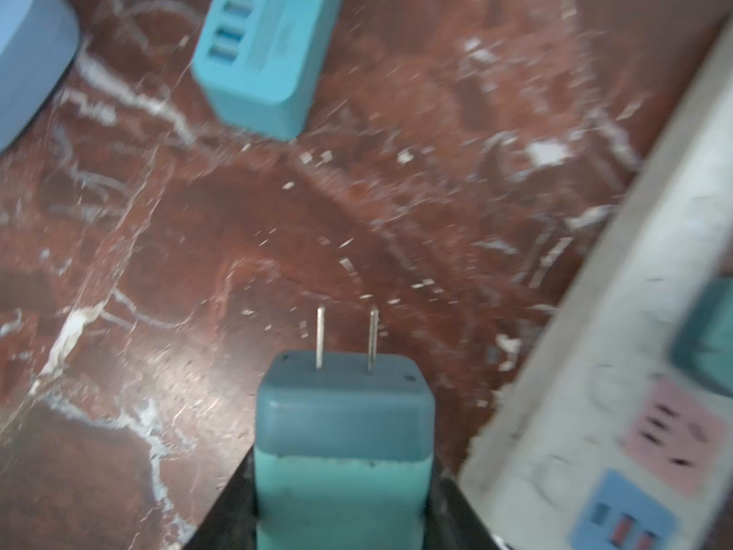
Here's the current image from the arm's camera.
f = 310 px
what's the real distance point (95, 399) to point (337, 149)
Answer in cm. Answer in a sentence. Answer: Going straight from point (95, 399) to point (337, 149) covers 17.5 centimetres.
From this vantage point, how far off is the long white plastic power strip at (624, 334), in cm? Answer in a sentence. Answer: Relative to the camera, the long white plastic power strip at (624, 334) sits at a depth of 14.5 centimetres.
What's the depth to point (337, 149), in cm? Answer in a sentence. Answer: From where the picture was taken, point (337, 149) is about 17.1 centimetres away.
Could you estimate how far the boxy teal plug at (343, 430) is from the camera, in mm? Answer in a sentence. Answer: Along the camera's viewing axis, the boxy teal plug at (343, 430) is 69 millimetres out.
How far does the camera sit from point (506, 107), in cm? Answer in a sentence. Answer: The z-distance from the camera to point (506, 107) is 18.3 centimetres.
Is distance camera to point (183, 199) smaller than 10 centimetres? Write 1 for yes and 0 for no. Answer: 0
